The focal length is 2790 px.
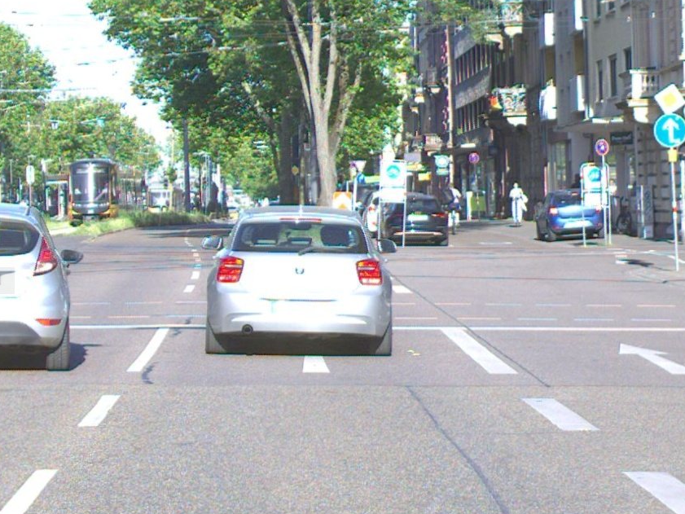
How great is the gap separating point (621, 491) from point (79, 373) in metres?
9.86

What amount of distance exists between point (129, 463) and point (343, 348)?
11571 mm

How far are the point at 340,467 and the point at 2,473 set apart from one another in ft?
6.12

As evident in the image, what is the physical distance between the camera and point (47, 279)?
23.6m

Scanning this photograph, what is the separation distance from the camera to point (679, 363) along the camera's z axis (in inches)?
1000

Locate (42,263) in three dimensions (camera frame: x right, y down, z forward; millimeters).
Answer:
(-2527, 57, 23519)

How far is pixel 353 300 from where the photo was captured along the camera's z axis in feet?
84.7

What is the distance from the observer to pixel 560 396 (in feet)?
69.1

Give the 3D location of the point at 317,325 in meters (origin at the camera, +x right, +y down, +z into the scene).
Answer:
(-0.23, 0.63, 25.93)

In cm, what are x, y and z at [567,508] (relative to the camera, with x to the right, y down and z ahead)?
(109, 121, 1354)

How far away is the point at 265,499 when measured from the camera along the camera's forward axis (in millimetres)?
13807

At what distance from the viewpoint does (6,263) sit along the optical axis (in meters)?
23.5

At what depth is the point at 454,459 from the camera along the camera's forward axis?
633 inches

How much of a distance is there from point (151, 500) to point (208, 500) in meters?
0.28

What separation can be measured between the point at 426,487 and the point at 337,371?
370 inches

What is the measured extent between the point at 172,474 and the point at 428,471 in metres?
1.40

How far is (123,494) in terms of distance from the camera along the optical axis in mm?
14204

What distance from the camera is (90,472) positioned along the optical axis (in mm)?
15166

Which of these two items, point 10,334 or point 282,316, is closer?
point 10,334
